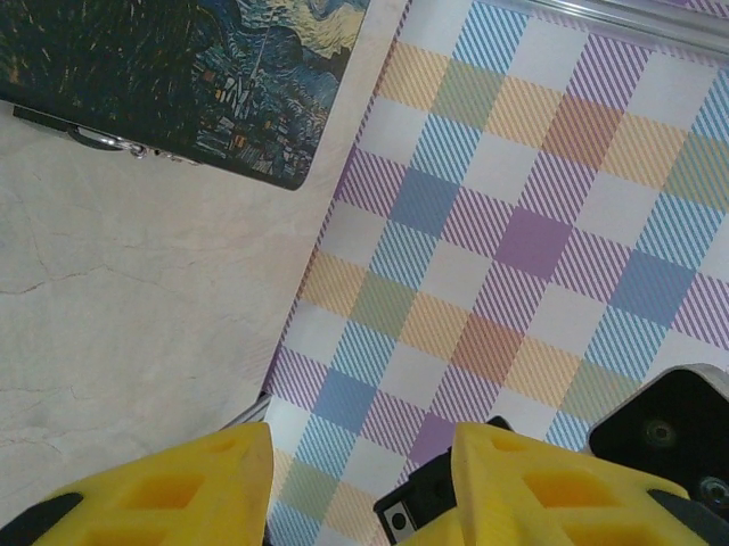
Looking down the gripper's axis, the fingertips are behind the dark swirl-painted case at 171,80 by 9.6 centimetres.
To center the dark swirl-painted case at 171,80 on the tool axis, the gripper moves 6.3 centimetres to the left and 6.6 centimetres up.
